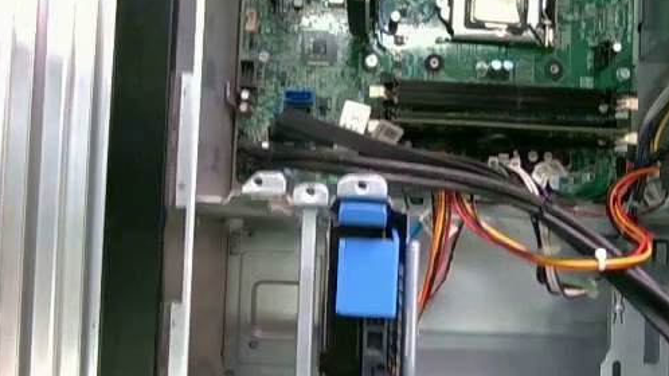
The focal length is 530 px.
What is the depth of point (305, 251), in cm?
18.9
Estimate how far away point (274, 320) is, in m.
0.34
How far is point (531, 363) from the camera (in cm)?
34.1
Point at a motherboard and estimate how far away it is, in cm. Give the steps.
Pixel: (461, 28)
Endpoints: (241, 32), (636, 32)
Apparent size = 636 - 241 = 395 px
Actual size ≈ 24.8 cm
Distance from the camera = focal length * actual size / apparent size = 530 * 24.8 / 395 = 33.3 cm
